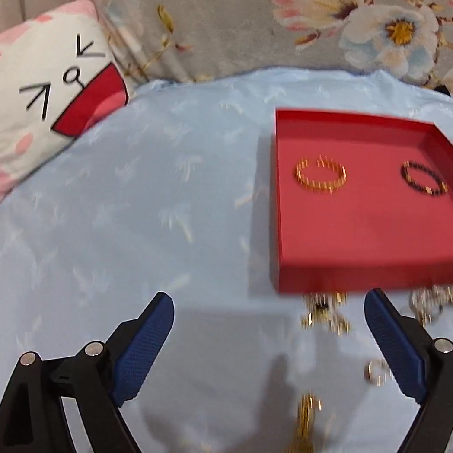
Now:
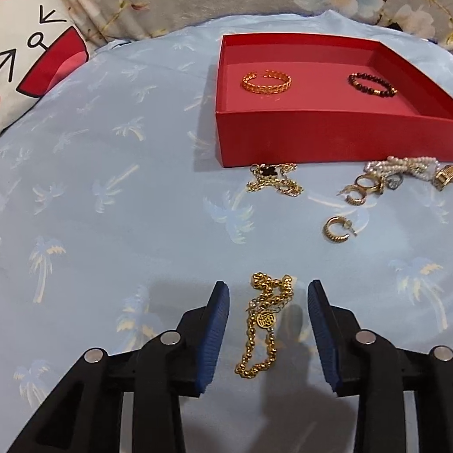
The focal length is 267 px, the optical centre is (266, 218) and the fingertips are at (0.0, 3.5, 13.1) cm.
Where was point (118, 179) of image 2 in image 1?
[167, 286]
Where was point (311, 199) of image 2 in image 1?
[357, 338]
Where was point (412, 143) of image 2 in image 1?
out of view
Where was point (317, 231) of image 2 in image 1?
[359, 372]
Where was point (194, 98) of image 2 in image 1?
[244, 187]
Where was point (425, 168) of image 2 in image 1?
out of view
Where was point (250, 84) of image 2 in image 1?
[304, 177]
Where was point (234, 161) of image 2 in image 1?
[289, 289]
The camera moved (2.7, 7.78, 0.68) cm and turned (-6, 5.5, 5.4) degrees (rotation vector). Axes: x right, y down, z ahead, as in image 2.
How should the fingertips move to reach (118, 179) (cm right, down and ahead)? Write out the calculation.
In image 1: (167, 286)
Lens distortion: too large to triangulate
Estimated depth ≈ 19.5 cm
Right of the camera ≈ -12.3 cm
Down from the camera ≈ -3.2 cm
From the fingertips = (right, down, depth) - fingertips = (-12.3, -3.2, 19.5) - (0.0, 3.5, 13.1) = (-12.3, -6.7, 6.4) cm
Between the fingers? no
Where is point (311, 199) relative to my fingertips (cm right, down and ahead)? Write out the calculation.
In image 1: (357, 338)
Lens distortion: too large to triangulate
Estimated depth ≈ 18.5 cm
Right of the camera = (x - centre x) × depth / focal length = (311 - 266) × 18.5 / 267 = 3.1 cm
Down from the camera = (y - centre y) × depth / focal length = (199 - 218) × 18.5 / 267 = -1.3 cm
From the fingertips = (right, down, depth) - fingertips = (3.1, -1.3, 18.5) - (0.0, 3.5, 13.1) = (3.1, -4.8, 5.4) cm
Between the fingers? no
